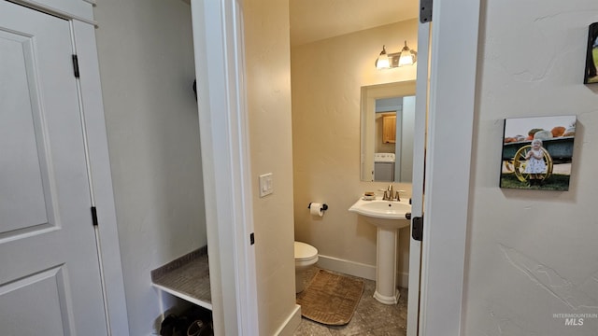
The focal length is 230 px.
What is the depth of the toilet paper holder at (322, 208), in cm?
242.6
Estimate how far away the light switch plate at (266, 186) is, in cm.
129.9
